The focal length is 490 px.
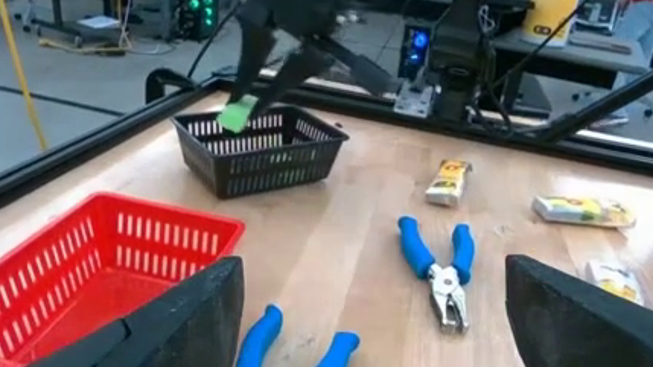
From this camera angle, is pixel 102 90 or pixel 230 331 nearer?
pixel 230 331

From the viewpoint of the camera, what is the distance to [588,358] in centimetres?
7.7

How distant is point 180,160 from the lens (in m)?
0.538

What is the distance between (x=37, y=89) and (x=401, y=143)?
3245 mm

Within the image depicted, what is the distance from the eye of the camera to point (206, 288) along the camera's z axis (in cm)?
8.8

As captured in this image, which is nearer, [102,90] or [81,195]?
[81,195]

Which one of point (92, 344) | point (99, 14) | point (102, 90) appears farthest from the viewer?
point (99, 14)

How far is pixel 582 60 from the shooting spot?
3.712 ft

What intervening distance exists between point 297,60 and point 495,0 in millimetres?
974

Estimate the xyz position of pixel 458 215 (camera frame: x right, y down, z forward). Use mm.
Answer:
(135, 33, 504)

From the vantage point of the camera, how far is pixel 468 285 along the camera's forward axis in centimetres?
40.0

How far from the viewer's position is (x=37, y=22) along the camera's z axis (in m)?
4.204

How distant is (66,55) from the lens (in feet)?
12.868

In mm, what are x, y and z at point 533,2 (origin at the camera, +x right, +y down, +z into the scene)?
(502, -439, 1197)

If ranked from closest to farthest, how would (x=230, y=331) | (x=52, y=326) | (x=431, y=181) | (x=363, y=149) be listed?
(x=230, y=331)
(x=52, y=326)
(x=431, y=181)
(x=363, y=149)

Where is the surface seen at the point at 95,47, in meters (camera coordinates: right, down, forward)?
(-1.919, -1.122, 4.068)

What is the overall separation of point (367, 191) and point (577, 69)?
2.939 ft

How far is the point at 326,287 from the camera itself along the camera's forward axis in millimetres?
377

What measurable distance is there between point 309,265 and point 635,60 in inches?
44.82

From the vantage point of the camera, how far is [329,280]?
1.256 feet

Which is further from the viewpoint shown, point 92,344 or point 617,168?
point 617,168

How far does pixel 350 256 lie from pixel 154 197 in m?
0.194

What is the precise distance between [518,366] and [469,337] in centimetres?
3.6
